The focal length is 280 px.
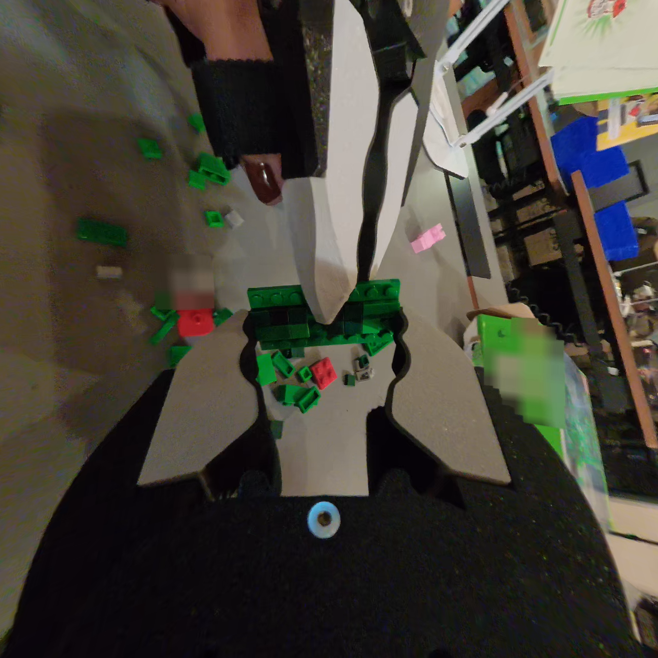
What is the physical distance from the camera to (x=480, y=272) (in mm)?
445

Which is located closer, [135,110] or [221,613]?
[221,613]

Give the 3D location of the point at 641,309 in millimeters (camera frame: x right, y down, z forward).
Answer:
(1416, -88, 1253)

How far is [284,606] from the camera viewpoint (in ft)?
0.13

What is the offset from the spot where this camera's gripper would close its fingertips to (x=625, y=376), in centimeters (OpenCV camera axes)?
(128.3, 21.6, 105.0)

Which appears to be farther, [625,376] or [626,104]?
[625,376]

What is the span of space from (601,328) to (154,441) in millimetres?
1820

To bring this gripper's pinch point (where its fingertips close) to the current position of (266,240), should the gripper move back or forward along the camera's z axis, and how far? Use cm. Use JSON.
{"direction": "forward", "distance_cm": 3.4}

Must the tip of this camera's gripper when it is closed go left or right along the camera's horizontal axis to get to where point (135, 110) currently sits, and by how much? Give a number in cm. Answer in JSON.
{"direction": "left", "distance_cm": 9.6}

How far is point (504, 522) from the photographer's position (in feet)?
0.17

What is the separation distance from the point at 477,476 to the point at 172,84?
228mm

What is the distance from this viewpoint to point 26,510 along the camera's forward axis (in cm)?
9.1

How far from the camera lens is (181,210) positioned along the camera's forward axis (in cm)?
14.5

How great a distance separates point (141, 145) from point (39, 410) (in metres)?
0.12

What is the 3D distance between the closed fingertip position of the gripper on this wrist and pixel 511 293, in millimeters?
1674

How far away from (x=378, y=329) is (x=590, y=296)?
5.647 feet

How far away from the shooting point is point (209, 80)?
3.13 inches

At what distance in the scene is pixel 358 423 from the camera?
20.1cm

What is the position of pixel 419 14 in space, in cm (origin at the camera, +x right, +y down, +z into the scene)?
(3.0, -10.4, 9.1)

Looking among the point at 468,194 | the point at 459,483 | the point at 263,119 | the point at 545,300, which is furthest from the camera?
the point at 545,300

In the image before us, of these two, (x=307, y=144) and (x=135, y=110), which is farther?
(x=135, y=110)

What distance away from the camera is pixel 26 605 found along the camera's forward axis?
43 mm

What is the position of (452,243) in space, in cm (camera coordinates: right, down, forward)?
(17.4, -12.0, 38.9)

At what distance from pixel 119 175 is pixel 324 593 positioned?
0.562ft

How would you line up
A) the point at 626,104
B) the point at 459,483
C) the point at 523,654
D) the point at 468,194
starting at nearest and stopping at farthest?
the point at 523,654 < the point at 459,483 < the point at 626,104 < the point at 468,194

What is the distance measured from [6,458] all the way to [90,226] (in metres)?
0.09

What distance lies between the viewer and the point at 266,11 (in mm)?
63
